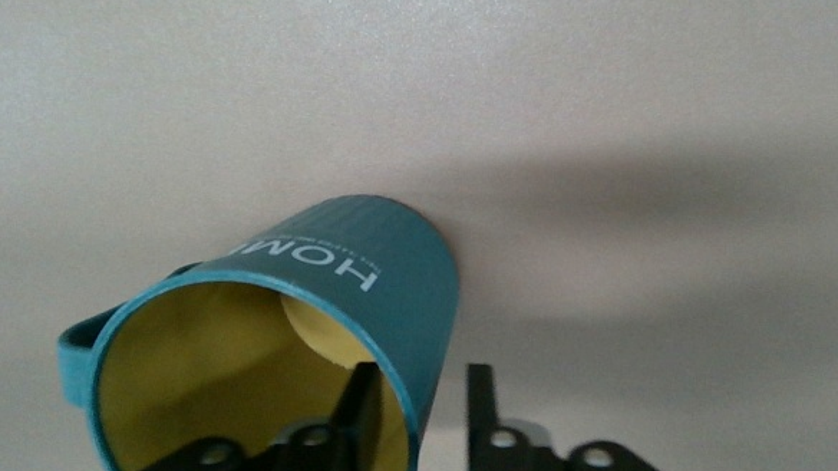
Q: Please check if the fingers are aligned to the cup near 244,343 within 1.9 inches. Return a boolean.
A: False
